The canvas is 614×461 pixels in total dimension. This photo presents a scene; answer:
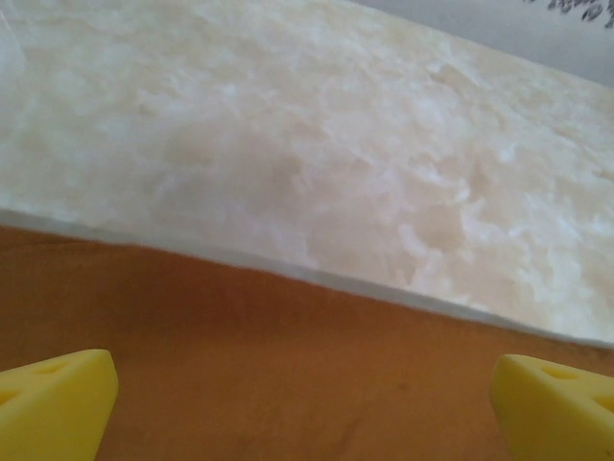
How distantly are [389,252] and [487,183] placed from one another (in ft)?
0.345

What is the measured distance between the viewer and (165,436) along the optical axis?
16.3cm

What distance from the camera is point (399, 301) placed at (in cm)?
22.8

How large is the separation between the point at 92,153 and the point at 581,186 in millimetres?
360

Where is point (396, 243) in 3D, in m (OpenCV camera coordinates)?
(0.062, 0.006, 0.243)

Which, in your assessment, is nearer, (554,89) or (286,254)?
(286,254)

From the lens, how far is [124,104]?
23.8cm

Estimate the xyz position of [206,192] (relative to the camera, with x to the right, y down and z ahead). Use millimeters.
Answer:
(-57, -25, 228)

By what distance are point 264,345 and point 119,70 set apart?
20.1 centimetres

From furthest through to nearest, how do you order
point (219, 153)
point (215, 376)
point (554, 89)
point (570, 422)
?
point (554, 89) > point (219, 153) > point (215, 376) > point (570, 422)

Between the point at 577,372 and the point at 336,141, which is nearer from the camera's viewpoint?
the point at 577,372

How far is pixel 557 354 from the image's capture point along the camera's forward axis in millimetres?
231

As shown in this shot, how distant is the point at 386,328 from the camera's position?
0.208 m

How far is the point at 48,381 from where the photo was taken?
0.073 meters

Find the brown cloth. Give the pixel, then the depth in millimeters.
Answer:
[288,365], 187 millimeters

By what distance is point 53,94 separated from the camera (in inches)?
9.04

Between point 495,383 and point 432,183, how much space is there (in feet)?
0.643

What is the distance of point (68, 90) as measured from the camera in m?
0.233
